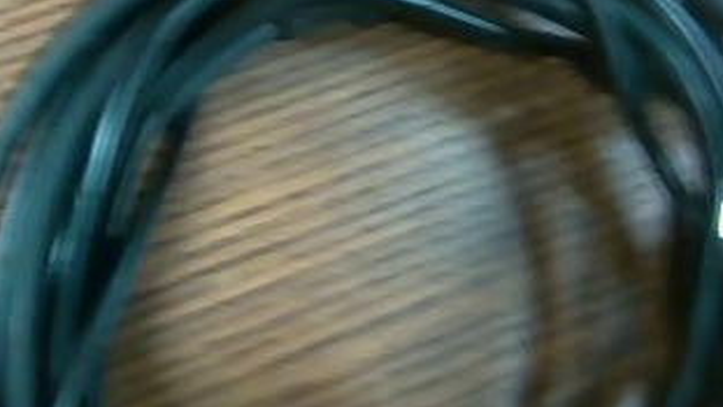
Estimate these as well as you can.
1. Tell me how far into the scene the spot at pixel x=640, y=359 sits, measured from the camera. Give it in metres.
~0.132 metres
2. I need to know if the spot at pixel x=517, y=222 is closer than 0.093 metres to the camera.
no
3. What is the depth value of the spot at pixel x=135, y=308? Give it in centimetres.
~10.3 centimetres
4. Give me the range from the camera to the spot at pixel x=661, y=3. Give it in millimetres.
~109 millimetres
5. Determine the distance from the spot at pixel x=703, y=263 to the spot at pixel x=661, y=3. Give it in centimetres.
~4.1 centimetres
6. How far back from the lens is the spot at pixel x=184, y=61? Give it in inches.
~3.6 inches
